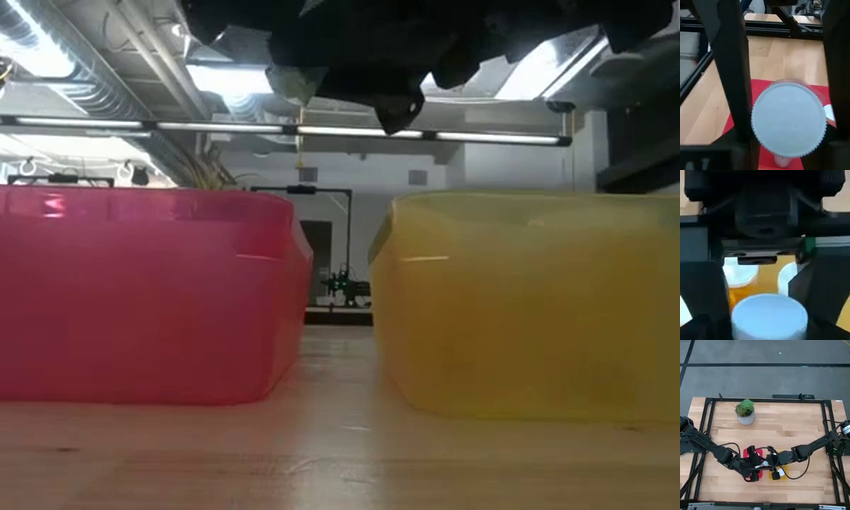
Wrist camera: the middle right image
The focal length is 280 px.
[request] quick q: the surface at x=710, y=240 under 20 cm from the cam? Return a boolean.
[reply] true
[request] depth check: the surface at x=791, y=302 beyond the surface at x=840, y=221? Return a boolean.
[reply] false
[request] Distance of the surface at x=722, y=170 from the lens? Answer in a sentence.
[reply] The camera is separated from the surface at x=722, y=170 by 10 cm.
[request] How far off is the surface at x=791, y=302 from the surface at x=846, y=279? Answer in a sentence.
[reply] The straight-line distance between the surface at x=846, y=279 and the surface at x=791, y=302 is 3 cm.
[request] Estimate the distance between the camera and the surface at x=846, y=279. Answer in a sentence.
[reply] The distance between the lens and the surface at x=846, y=279 is 12 cm.
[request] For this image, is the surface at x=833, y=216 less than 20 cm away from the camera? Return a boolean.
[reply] true
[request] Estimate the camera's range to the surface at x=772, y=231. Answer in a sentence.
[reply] Along the camera's viewing axis, the surface at x=772, y=231 is 11 cm out.
